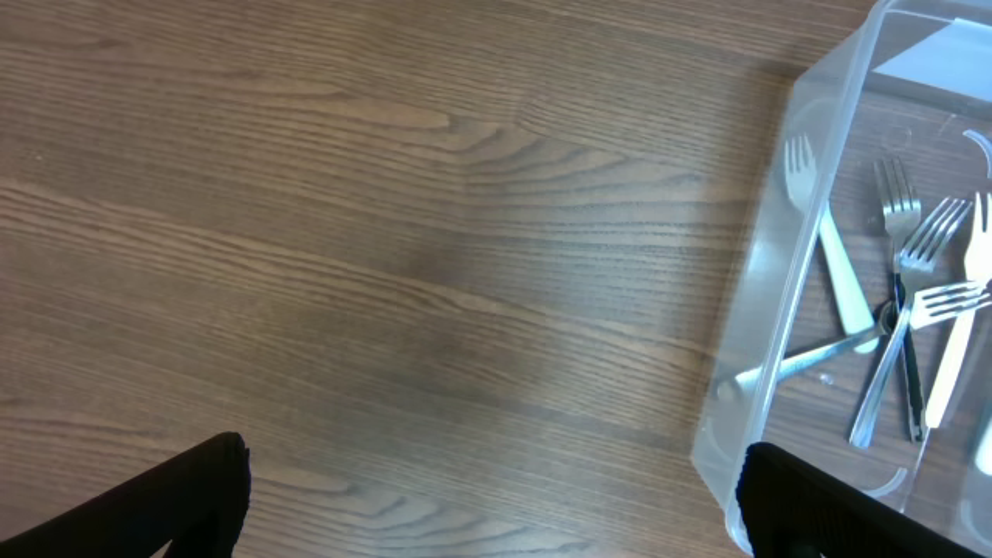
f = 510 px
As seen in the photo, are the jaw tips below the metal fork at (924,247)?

Yes.

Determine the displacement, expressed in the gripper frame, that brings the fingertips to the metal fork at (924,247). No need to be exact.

Measured from the fingertips in the gripper's own frame, the metal fork at (924,247) lies 31 cm right, 6 cm down and 26 cm forward.

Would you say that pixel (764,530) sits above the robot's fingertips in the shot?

No.

